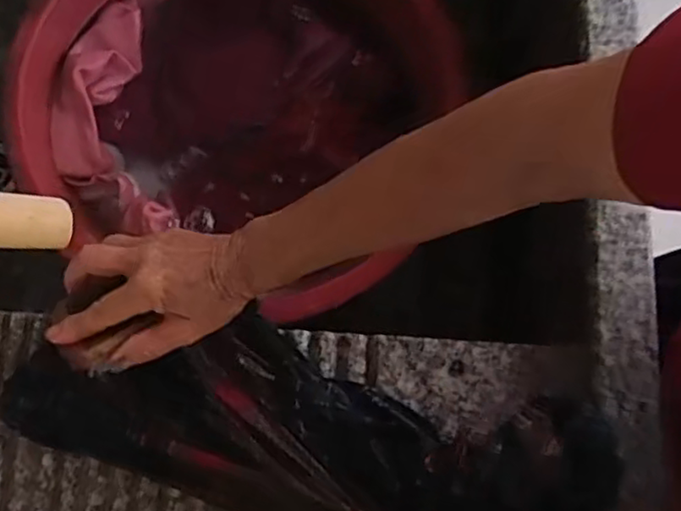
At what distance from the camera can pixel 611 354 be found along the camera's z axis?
458 millimetres

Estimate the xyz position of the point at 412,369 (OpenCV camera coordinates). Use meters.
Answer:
(0.046, 0.078, 0.481)

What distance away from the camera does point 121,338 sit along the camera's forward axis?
430 millimetres

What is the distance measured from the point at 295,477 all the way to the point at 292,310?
0.129 m

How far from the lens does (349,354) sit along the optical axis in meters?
0.486

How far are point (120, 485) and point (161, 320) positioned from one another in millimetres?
130

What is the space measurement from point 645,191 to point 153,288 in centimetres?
27.4

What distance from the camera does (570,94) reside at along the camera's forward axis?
32.6cm

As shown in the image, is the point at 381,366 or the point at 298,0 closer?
the point at 381,366

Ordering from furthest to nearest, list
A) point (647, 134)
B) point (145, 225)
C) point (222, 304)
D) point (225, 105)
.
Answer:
point (225, 105), point (145, 225), point (222, 304), point (647, 134)

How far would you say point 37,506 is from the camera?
1.506 feet

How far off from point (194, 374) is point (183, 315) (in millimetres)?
59

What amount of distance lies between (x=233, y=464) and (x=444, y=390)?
151mm

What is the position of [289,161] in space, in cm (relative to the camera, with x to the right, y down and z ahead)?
(-4.7, -8.4, 59.8)

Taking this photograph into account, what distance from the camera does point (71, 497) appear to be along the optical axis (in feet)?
1.510

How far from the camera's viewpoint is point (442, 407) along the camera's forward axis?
475mm

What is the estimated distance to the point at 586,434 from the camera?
1.480 feet

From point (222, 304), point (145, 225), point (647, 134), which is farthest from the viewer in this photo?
point (145, 225)

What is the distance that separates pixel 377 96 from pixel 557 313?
25.9 cm

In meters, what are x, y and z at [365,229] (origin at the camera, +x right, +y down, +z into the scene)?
(0.013, -0.016, 0.413)

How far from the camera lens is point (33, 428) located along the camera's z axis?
45.1cm

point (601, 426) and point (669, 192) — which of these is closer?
point (669, 192)
